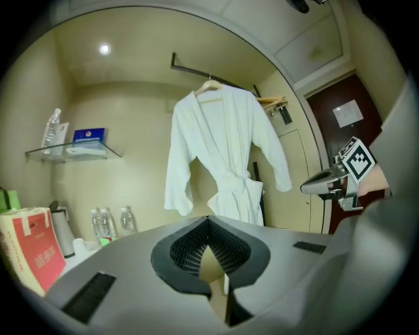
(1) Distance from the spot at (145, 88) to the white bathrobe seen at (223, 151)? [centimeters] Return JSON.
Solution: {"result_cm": 79.2}
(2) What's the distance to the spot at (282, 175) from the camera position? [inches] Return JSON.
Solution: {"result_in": 15.3}
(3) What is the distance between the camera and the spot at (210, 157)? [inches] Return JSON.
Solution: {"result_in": 17.4}
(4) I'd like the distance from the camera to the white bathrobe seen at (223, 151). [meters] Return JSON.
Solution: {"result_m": 0.453}
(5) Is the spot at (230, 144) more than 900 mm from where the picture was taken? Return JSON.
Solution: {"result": false}
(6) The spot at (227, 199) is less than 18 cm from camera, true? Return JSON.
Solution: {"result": false}
